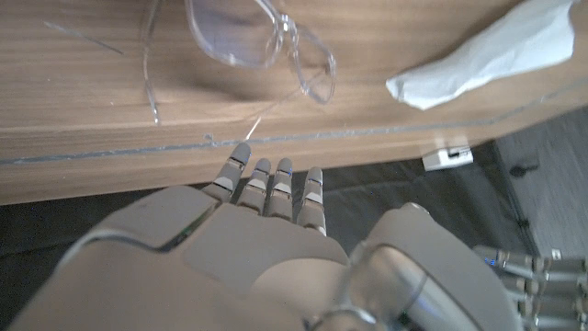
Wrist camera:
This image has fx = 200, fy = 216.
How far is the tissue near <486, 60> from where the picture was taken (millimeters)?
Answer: 194 millimeters
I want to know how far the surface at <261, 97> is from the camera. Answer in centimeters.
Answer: 23.3 centimeters
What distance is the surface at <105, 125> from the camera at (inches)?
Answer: 9.1 inches
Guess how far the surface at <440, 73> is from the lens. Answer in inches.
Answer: 8.5 inches
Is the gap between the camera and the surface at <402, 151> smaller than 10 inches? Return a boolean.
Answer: false
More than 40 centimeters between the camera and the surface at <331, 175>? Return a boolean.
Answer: true
